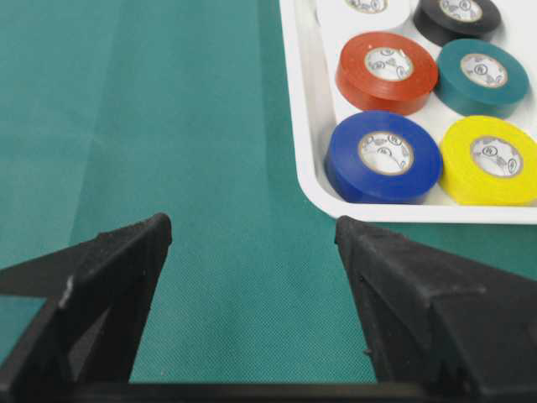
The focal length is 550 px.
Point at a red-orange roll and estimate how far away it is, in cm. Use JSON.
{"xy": [387, 73], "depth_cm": 40.6}
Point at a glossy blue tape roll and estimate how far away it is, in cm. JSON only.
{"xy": [383, 159], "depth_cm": 36.8}
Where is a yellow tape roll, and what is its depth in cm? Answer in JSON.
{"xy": [489, 155], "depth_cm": 38.4}
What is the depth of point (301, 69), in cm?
36.6
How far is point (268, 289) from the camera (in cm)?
31.6
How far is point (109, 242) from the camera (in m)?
0.12
